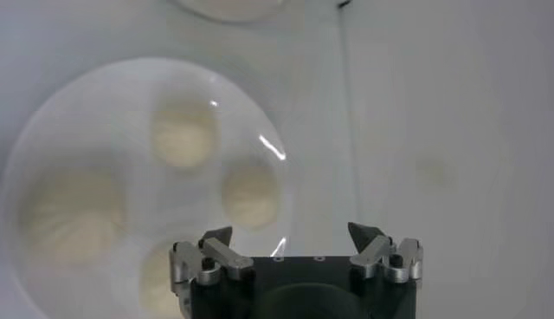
- depth of the spot at 394,178
Give it in cm. Tell me briefly.
- 51.1 cm from the camera.
- For this image, determine the depth of the spot at 173,174. Give it in cm. Answer in a sentence.
- The spot at 173,174 sits about 34.5 cm away.
- Is the spot at 316,114 more in the foreground than the spot at 206,220? (yes/no)
- no
- Is the spot at 257,179 further away from the camera than the spot at 110,111? (yes/no)
- yes
